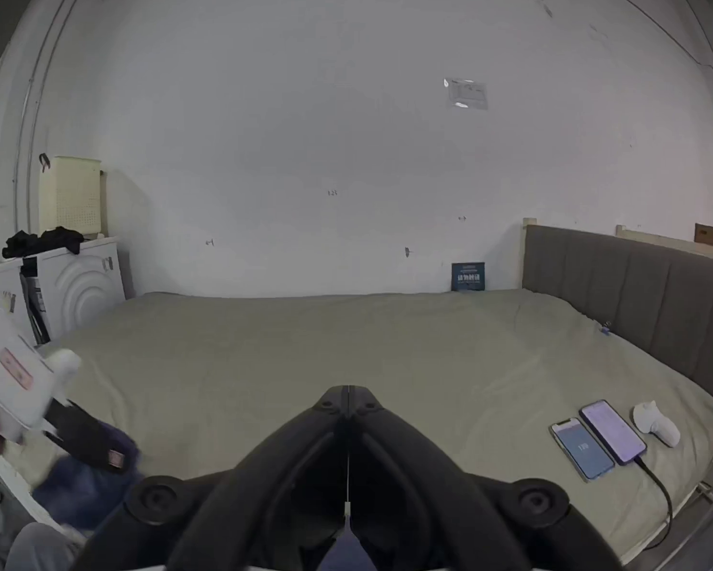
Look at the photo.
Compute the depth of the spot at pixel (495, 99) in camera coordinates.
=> 41.1 inches or so.
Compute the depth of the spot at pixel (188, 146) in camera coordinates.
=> 44.1 inches or so.
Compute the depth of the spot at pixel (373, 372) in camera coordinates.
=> 24.2 inches or so.
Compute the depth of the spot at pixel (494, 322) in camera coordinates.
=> 32.0 inches or so.
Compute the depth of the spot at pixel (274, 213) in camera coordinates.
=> 47.6 inches or so.
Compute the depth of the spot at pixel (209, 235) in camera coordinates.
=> 48.7 inches or so.
